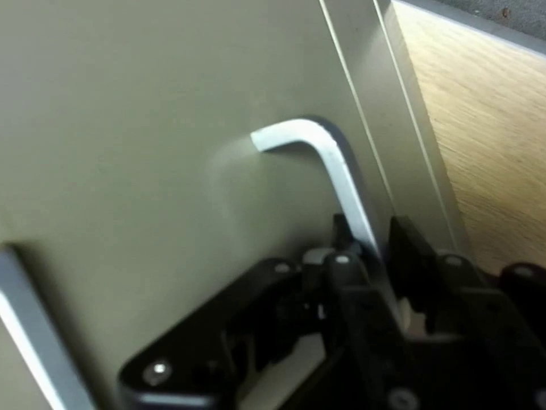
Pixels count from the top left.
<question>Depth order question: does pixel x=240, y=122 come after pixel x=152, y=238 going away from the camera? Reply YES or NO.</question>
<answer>YES</answer>
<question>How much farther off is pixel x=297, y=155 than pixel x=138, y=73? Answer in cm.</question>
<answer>5.3 cm</answer>
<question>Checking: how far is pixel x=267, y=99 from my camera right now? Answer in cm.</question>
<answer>17.8 cm</answer>
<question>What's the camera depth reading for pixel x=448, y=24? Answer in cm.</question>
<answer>31.2 cm</answer>
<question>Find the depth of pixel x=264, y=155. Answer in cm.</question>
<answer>17.0 cm</answer>
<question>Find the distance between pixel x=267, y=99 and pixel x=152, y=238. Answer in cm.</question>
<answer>8.1 cm</answer>
